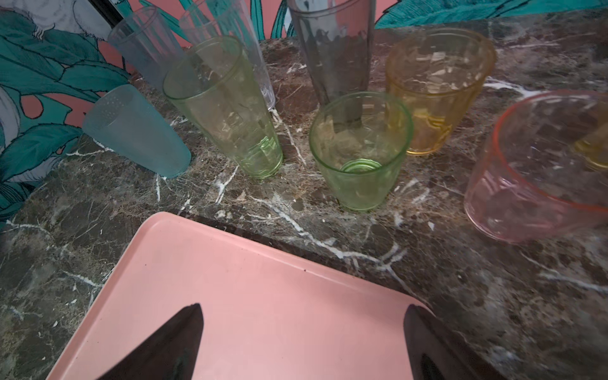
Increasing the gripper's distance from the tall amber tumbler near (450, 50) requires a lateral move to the left.
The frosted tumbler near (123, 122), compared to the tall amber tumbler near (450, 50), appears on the left side in the image.
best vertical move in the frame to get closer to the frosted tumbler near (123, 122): up
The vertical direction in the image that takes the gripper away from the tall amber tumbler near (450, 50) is down.
